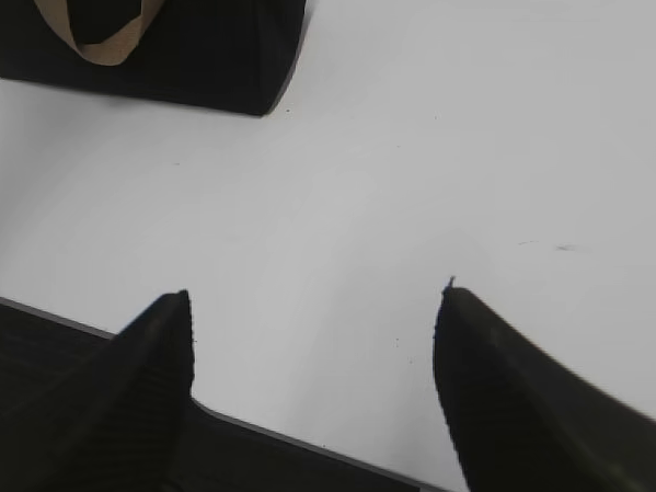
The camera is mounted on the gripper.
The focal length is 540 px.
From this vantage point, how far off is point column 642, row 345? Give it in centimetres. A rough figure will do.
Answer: Point column 642, row 345 sits about 33 centimetres away.
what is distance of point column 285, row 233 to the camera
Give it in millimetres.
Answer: Point column 285, row 233 sits about 378 millimetres away.
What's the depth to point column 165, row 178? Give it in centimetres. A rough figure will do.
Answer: It's roughly 40 centimetres from the lens.
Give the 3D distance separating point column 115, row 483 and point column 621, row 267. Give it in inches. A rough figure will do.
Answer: My estimate is 14 inches.
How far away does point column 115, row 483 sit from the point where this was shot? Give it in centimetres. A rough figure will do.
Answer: The camera is 8 centimetres from point column 115, row 483.
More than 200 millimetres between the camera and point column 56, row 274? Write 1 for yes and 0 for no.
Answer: 1
